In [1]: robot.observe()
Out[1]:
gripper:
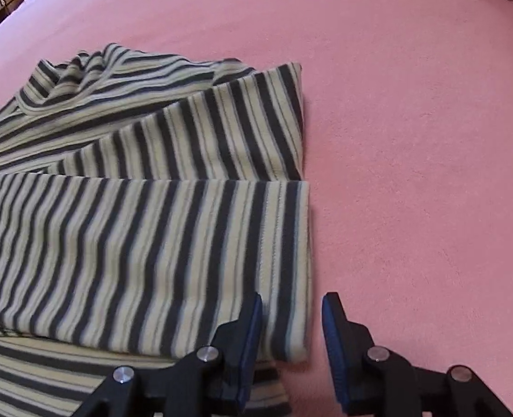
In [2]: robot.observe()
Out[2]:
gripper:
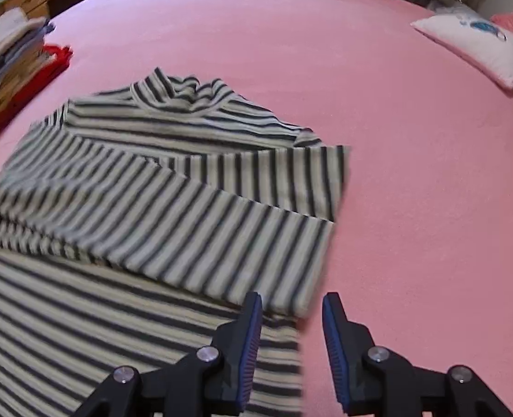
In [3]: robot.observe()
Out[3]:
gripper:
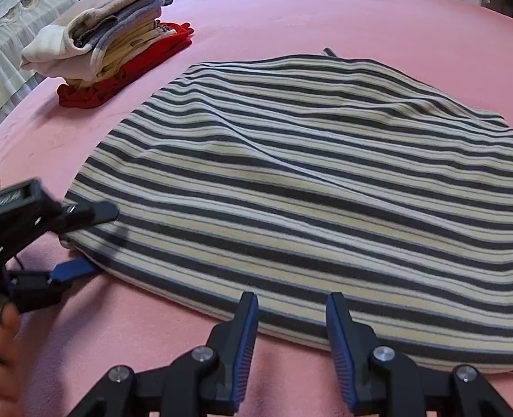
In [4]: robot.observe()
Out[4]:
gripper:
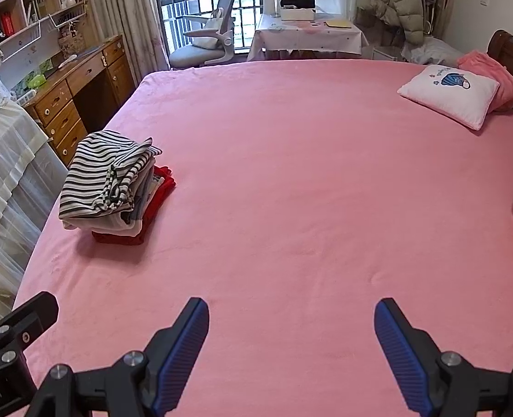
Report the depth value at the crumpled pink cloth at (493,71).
The crumpled pink cloth at (493,71) sits about 0.879 m away.
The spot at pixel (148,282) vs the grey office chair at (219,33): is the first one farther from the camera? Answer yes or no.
no
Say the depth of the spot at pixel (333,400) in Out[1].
It's roughly 0.121 m from the lens.
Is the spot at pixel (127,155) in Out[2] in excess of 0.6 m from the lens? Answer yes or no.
no
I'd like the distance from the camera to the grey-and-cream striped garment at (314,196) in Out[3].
The depth is 0.184 m.
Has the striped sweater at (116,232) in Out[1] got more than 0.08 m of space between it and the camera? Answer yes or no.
yes
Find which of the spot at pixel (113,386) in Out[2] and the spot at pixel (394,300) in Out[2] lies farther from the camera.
The spot at pixel (394,300) in Out[2], by depth.
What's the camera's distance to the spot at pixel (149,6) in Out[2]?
It's about 0.624 m away.
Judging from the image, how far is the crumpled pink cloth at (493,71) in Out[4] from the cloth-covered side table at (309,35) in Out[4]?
The distance is about 1.101 m.
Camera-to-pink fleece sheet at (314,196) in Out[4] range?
The pink fleece sheet at (314,196) in Out[4] sits about 0.715 m away.
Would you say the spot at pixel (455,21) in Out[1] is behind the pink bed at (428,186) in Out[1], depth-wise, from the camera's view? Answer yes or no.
yes
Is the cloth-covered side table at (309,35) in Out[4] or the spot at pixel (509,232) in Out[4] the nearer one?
The spot at pixel (509,232) in Out[4], it seems.
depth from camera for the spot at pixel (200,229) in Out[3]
Around 0.180 m.
